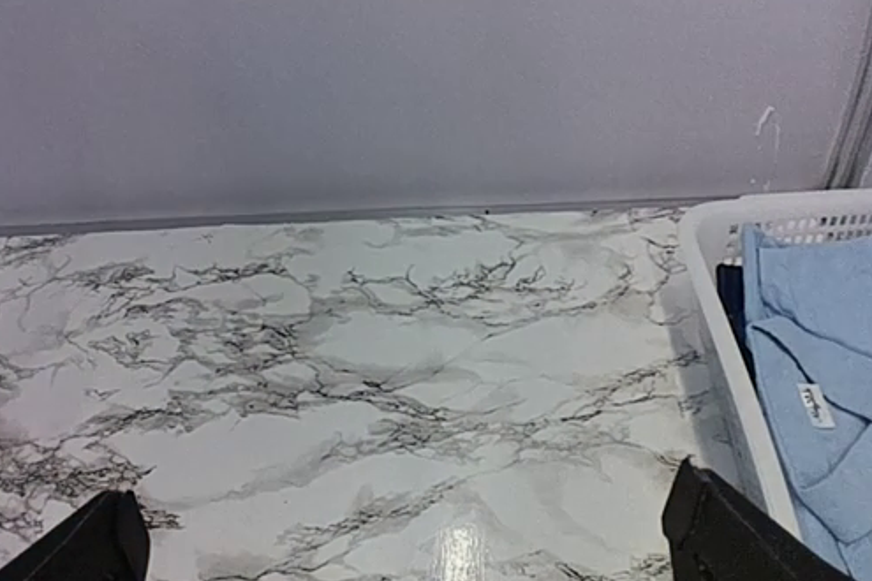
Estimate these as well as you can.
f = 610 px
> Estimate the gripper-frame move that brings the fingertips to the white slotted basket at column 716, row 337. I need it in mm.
191 millimeters right, then 110 millimeters down, then 193 millimeters forward
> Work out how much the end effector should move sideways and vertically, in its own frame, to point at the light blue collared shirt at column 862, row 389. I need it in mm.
302 millimeters right, then 137 millimeters down
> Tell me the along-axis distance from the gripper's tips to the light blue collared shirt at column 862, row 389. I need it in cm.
15.8 centimeters
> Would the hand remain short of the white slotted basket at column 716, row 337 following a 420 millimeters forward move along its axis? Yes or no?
No
